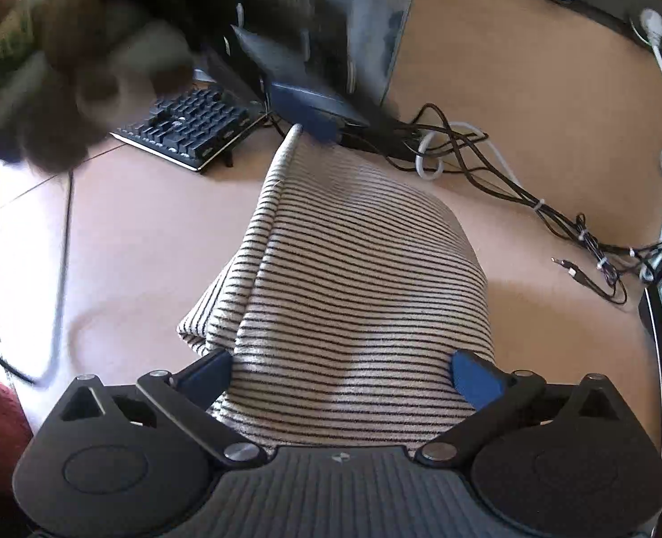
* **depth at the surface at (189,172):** 0.346 metres
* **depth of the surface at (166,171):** 0.345 metres
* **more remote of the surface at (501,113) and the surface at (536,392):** the surface at (501,113)
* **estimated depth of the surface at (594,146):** 0.302 metres
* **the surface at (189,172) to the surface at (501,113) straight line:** 0.392 metres
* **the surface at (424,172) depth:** 0.401 metres
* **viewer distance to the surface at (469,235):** 0.318 metres
